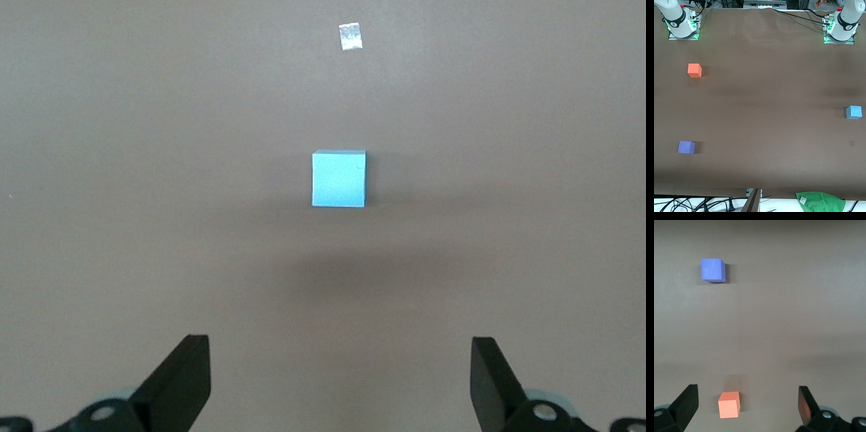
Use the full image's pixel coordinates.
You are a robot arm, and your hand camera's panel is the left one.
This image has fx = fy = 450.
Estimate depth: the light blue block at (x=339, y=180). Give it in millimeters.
Approximately 539 millimeters.

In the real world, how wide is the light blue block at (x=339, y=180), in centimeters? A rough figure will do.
Approximately 6 centimeters.

